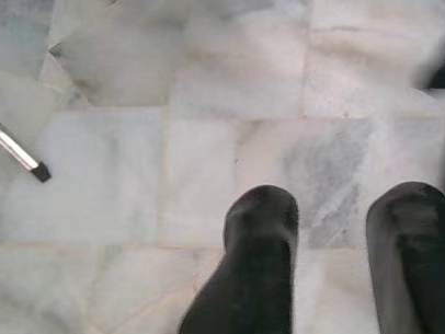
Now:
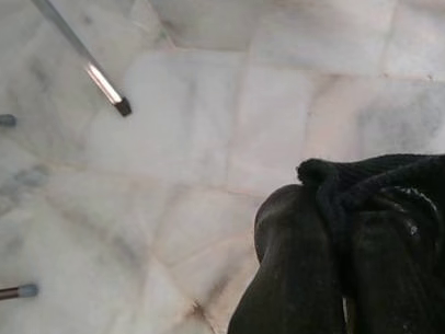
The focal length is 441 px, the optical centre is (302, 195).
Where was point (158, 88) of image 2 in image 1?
[77, 149]
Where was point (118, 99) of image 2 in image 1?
[34, 164]
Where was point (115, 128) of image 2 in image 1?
[34, 195]
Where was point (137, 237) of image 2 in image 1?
[70, 307]
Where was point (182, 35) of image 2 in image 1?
[98, 94]
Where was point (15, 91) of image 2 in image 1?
out of view
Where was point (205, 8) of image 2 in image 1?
[119, 65]
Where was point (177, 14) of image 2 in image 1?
[90, 74]
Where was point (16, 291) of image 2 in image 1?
out of view
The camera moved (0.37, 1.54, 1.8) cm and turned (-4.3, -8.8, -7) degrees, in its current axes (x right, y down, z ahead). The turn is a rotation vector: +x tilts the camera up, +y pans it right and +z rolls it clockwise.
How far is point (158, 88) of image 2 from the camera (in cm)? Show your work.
In image 1: (77, 149)
Lens distortion: small
Corrected for the turn = (77, 149) rotated by (4.3, 8.8, 7) degrees = (163, 97)
Disparity in y = 97 - 88 = 9 px, too small to triangulate
Depth: about 88.2 cm
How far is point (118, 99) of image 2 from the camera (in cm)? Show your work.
In image 1: (34, 164)
Lens distortion: small
Corrected for the turn = (34, 164) rotated by (4.3, 8.8, 7) degrees = (124, 108)
Disparity in y = 108 - 99 = 9 px, too small to triangulate
Depth: about 85.8 cm
